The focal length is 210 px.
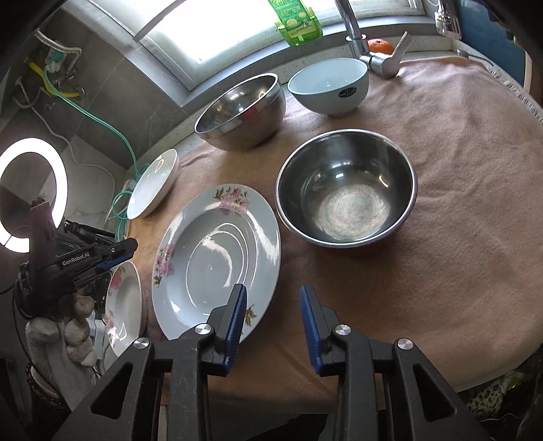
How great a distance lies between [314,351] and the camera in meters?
0.072

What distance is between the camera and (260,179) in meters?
0.258

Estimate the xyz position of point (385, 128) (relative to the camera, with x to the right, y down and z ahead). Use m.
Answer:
(0.134, -0.129, 0.201)

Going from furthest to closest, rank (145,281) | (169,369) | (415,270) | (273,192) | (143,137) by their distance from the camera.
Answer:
(143,137) → (145,281) → (273,192) → (415,270) → (169,369)

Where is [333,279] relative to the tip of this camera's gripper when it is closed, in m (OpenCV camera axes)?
(0.051, 0.001, 0.045)

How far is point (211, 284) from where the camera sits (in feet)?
0.757

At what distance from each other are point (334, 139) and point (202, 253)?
0.660 ft

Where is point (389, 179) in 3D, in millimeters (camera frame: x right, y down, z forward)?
(100, -48, 155)

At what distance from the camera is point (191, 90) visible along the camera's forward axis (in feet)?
1.620

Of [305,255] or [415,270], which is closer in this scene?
[415,270]

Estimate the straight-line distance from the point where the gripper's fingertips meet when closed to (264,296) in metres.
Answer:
0.047

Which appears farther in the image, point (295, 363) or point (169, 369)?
point (295, 363)

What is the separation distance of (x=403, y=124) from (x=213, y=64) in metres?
0.547

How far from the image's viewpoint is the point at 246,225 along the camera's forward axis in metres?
0.225

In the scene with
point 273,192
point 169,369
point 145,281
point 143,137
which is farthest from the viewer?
point 143,137

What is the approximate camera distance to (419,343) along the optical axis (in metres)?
0.119

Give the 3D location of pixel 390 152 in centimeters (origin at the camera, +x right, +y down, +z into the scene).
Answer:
(9.6, -6.8, 14.2)

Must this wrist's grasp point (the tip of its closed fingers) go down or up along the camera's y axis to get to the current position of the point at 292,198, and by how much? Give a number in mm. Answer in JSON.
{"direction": "up", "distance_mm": 69}

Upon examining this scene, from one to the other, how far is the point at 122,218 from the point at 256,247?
0.495 m

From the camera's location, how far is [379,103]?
0.217 m

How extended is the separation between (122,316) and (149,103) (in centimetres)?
53.4

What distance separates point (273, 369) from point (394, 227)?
0.520ft

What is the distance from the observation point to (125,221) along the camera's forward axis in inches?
20.30

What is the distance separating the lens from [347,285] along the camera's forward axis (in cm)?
16.6

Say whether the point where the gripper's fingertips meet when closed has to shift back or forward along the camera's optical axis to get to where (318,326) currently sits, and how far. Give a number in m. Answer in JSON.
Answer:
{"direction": "back", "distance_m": 0.049}

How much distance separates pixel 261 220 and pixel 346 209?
82mm
